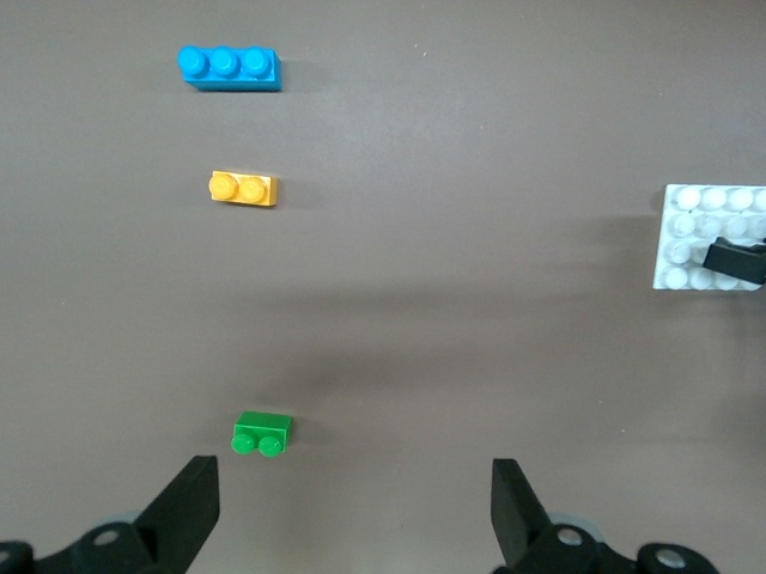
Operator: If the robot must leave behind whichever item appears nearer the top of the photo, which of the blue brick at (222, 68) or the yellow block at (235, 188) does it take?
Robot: the yellow block
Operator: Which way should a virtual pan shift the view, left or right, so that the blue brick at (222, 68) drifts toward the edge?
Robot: right
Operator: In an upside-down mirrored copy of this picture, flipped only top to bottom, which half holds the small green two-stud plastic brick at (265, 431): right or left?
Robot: left
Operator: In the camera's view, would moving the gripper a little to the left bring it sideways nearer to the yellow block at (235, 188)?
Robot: yes
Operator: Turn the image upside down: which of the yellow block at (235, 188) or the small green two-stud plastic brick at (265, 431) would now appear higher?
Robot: the small green two-stud plastic brick
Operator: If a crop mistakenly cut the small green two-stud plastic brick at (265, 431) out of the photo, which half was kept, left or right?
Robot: right
